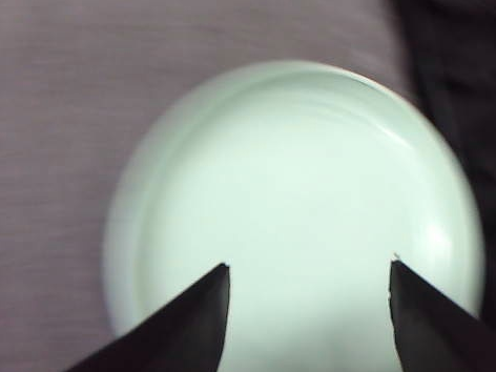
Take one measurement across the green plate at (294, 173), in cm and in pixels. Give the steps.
Real size ≈ 23.3 cm
Opposite edges: (105, 239), (480, 239)
Size in pixels = 480 - 105 = 375 px
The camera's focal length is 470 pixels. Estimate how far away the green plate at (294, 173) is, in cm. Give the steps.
Distance from the camera = focal length * real size / size in pixels = 470 * 23.3 / 375 = 29.2 cm
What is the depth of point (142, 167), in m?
0.256
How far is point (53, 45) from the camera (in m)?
0.254
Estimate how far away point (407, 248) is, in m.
0.304
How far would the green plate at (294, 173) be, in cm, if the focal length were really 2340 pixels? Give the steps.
Distance from the camera = focal length * real size / size in pixels = 2340 * 23.3 / 375 = 145.4 cm
